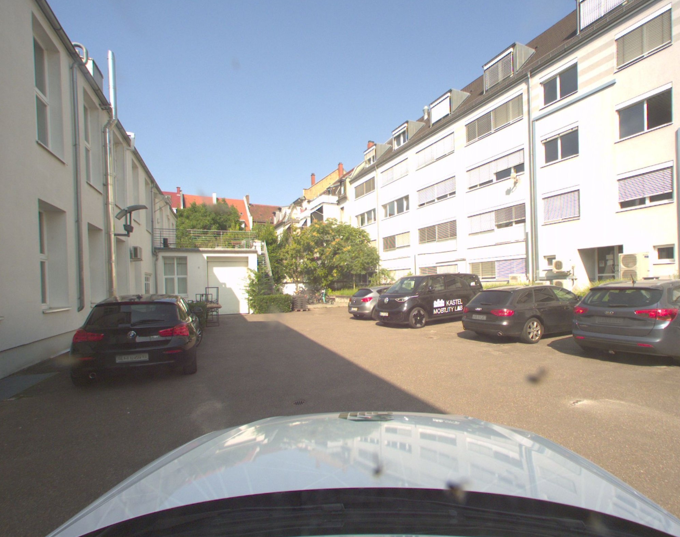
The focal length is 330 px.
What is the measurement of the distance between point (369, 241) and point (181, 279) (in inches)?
653

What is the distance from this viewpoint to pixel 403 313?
11156 mm

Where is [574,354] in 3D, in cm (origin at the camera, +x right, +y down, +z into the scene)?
(483, 174, 642)

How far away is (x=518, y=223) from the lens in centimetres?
1865

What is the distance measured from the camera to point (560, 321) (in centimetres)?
811

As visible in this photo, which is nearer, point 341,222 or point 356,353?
point 356,353

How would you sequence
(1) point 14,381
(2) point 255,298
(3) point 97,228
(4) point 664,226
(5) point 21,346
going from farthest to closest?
(2) point 255,298, (4) point 664,226, (3) point 97,228, (5) point 21,346, (1) point 14,381

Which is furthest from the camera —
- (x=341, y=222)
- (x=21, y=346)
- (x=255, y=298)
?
(x=341, y=222)

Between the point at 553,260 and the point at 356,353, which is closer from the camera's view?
the point at 356,353

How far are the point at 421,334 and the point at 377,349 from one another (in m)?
2.91

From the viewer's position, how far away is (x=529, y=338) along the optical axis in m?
7.66

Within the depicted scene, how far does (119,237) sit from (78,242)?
2.89 metres

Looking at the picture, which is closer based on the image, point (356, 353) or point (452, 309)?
point (356, 353)

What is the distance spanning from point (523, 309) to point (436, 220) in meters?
17.7

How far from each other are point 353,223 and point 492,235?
1829 centimetres

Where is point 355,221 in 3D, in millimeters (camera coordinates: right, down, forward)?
(1858, -5014, 36301)

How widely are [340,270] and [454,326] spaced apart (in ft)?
62.1

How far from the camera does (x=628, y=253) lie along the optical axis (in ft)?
43.3

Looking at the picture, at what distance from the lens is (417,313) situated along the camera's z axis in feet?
37.5

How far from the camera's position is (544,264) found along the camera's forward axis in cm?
1710

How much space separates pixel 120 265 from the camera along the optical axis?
14038 millimetres

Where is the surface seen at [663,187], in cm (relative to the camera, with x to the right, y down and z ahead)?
(1313, -325, 1276)

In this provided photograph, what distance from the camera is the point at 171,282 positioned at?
20.6 meters
